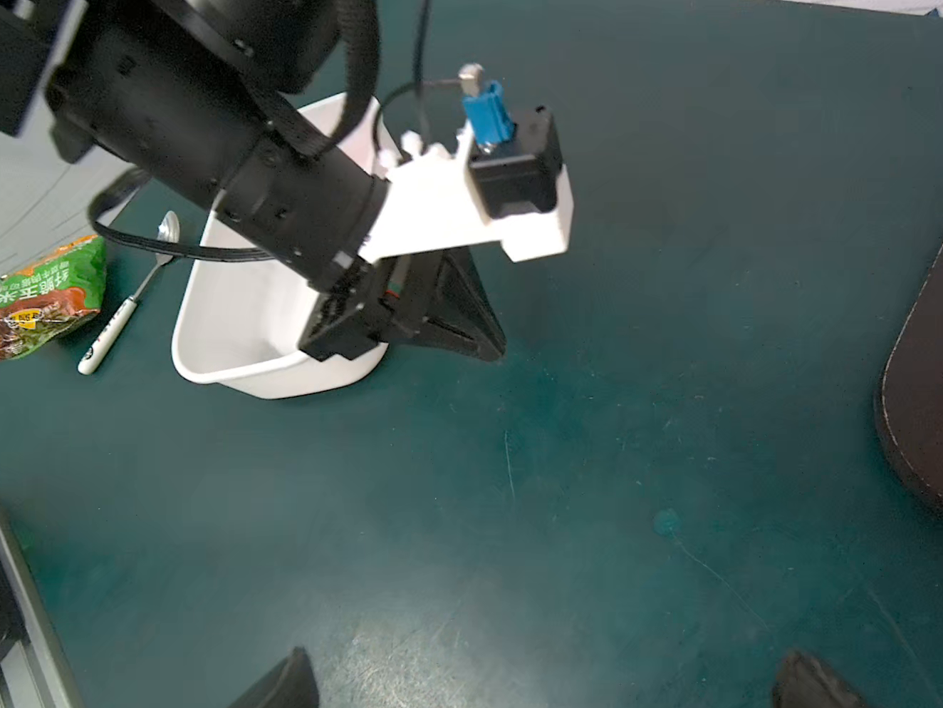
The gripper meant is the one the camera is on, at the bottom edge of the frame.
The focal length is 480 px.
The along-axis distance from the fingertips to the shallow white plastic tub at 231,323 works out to 13.5 inches.
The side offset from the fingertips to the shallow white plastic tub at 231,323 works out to 10.6 inches left.
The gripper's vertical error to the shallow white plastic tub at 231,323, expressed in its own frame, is 1.3 inches down.
